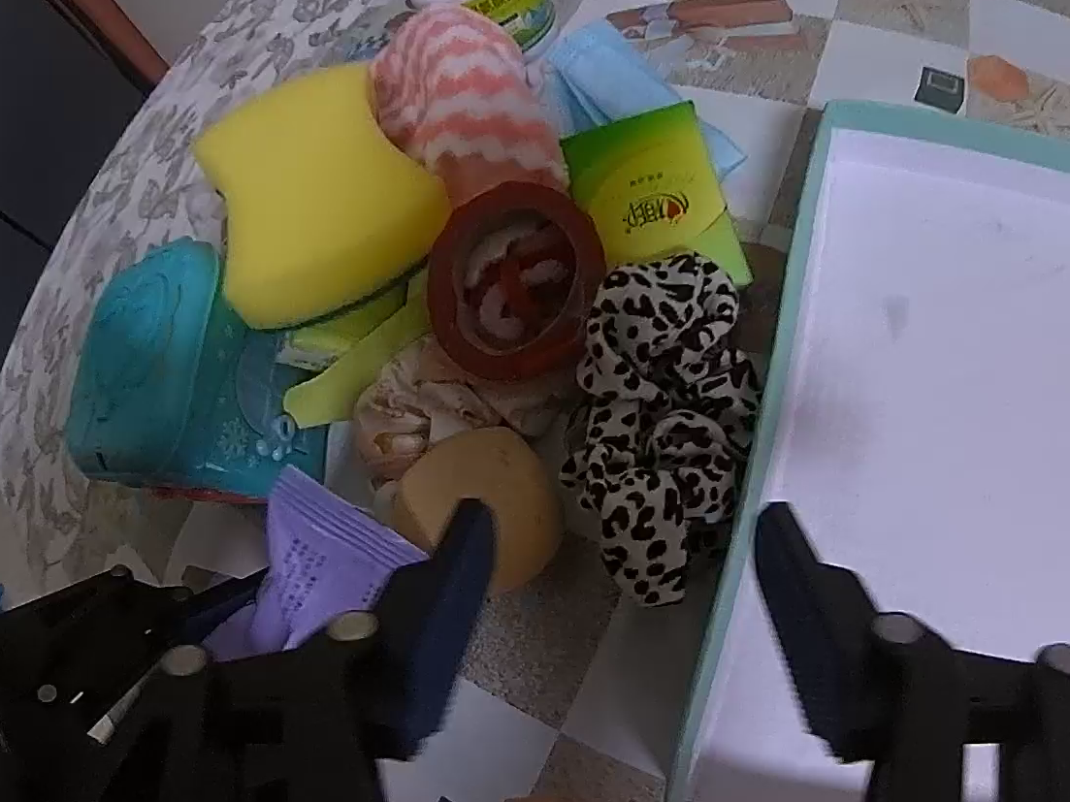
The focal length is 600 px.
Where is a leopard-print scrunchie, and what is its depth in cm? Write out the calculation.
Location: (668, 408)
Endpoints: (629, 594), (692, 253)
Size in pixels = √((692 - 629)² + (594 - 253)²) = 347 px
Physical size ≈ 9.5 cm
Distance from the camera = focal length · physical size / size in pixels = 600 · 9.5 / 347 = 16.4 cm
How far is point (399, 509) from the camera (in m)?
0.166
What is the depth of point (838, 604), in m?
0.080
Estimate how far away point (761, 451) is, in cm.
14.9
